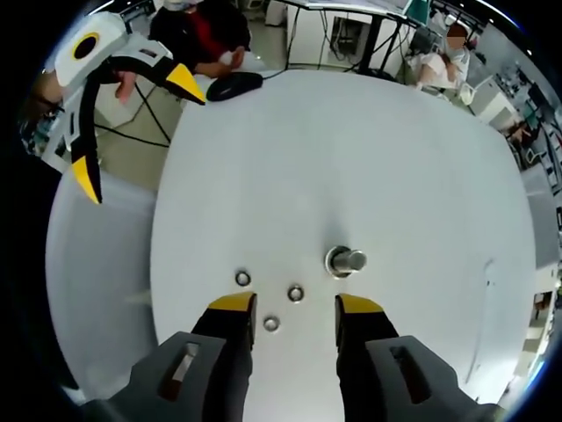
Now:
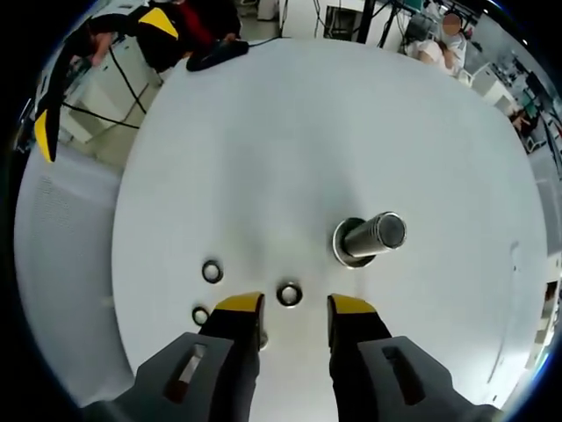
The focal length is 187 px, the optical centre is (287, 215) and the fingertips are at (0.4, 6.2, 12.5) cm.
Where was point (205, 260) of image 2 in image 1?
[237, 270]
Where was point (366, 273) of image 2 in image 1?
[347, 284]
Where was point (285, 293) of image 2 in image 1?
[293, 292]
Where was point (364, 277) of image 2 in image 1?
[346, 286]
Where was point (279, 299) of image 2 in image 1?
[289, 297]
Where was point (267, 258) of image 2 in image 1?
[280, 268]
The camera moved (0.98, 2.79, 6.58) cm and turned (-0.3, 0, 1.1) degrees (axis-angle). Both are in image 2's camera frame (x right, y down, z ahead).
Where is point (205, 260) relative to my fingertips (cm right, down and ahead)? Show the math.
Same point in image 1: (237, 270)
Lens distortion: too large to triangulate
Depth by eye ≈ 14.0 cm
Right of the camera ≈ -6.7 cm
Down from the camera ≈ 3.7 cm
Offset = (right, down, depth) - fingertips = (-6.7, 3.7, 14.0) - (0.4, 6.2, 12.5) = (-7.1, -2.5, 1.5) cm
Between the fingers? no
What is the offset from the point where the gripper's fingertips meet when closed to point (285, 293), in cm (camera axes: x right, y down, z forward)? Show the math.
Same point in image 1: (293, 292)
Lens distortion: small
With the camera's turn undone = (293, 292) rotated by (0.3, 0, -1.1) degrees = (294, 291)
Disparity in x = 294 - 285 = 9 px, too small to triangulate
Depth by eye ≈ 13.3 cm
Right of the camera ≈ -0.2 cm
Down from the camera ≈ 5.9 cm
Offset = (right, down, depth) - fingertips = (-0.2, 5.9, 13.3) - (0.4, 6.2, 12.5) = (-0.6, -0.3, 0.8) cm
Between the fingers? maybe
